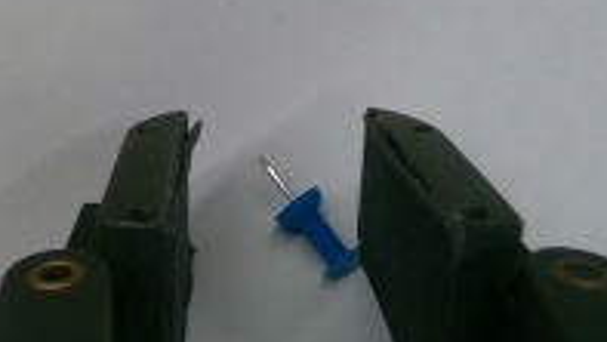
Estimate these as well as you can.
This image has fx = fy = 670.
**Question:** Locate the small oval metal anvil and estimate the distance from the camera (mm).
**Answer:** Small oval metal anvil not found

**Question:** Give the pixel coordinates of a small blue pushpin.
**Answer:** (315, 229)

